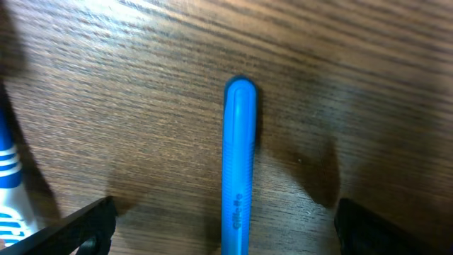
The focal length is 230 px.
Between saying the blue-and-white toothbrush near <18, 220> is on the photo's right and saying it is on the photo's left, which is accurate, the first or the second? the second
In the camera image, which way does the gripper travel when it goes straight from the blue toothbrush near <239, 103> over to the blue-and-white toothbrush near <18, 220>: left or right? left
